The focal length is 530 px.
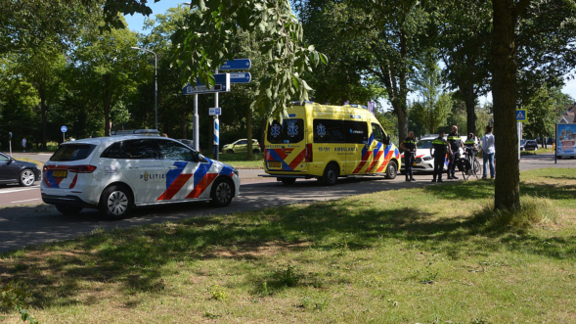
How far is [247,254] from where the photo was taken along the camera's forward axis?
6.89 m

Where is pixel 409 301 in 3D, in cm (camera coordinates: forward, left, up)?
(482, -109, -126)

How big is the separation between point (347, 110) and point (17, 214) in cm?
1037

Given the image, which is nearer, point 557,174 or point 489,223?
point 489,223

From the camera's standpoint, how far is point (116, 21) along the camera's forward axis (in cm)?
687

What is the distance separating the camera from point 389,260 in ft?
21.2

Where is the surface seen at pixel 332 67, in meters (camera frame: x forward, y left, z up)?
(29.77, -2.49, 5.39)

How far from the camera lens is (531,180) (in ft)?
56.5

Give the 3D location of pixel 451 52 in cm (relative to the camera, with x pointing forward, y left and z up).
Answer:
(1455, -451, 303)

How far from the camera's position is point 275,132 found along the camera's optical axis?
16521 millimetres

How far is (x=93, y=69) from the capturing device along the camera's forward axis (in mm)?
49025

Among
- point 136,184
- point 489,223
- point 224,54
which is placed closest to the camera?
point 224,54

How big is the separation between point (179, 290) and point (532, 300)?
10.9 feet

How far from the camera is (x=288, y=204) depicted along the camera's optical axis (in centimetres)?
1199

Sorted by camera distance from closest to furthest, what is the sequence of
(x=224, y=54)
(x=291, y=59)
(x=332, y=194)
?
(x=291, y=59), (x=224, y=54), (x=332, y=194)

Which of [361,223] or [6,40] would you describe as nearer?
[361,223]

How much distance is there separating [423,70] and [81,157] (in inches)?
1101

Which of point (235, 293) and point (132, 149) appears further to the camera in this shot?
point (132, 149)

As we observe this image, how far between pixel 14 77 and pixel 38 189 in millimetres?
42809

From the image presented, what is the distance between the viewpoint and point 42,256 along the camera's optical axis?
6.45m

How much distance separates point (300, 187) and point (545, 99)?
850cm

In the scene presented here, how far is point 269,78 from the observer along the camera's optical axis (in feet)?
14.6

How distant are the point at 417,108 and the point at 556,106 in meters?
25.8
